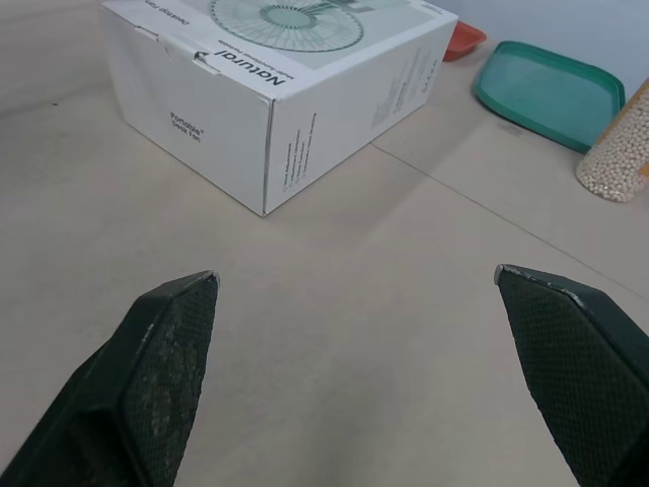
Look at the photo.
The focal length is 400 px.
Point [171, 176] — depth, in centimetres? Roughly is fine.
about 29 cm
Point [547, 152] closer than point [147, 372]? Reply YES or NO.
NO
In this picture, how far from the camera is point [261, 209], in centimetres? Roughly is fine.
about 27 cm
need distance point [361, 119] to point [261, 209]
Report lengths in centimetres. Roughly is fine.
about 11 cm
